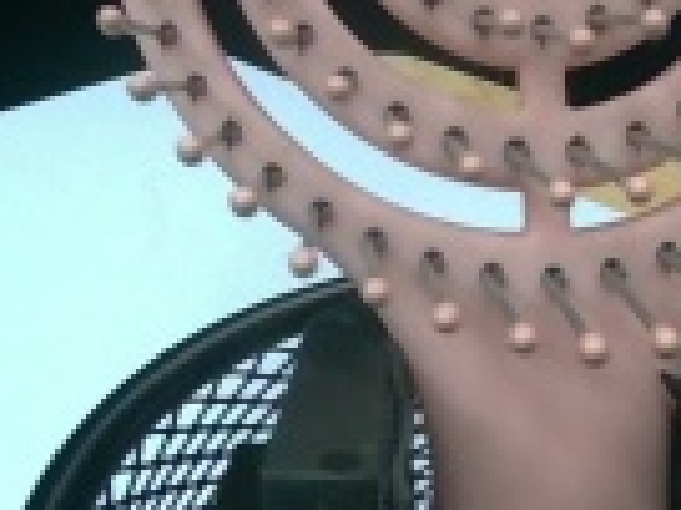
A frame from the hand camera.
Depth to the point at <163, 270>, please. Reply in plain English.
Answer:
The z-distance from the camera to the point at <163, 270> is 33.7 centimeters.
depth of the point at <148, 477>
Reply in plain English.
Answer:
Measured from the camera, the point at <148, 477> is 9.2 centimeters away.
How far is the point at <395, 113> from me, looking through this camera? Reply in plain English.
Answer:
The point at <395, 113> lies at roughly 8.2 centimeters from the camera.
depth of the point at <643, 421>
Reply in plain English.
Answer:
The point at <643, 421> has a depth from the camera of 8.7 centimeters.
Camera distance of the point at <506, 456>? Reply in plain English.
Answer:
The point at <506, 456> appears at a camera distance of 8.6 centimeters.
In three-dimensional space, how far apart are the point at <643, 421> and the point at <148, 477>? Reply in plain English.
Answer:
The segment joining the point at <643, 421> and the point at <148, 477> has a length of 4.1 centimeters.
